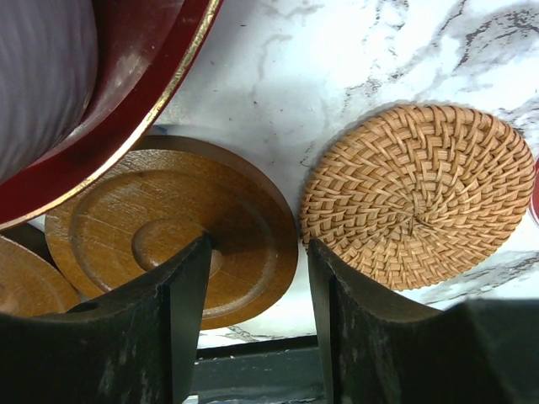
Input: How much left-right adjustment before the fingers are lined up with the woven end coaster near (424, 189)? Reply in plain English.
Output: I'd say 68 millimeters right.
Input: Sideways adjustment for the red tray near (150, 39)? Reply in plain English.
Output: 32 millimeters left.
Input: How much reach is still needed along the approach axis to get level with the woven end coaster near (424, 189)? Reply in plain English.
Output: Roughly 10 millimeters.
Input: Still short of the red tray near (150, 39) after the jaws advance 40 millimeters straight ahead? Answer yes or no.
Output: no
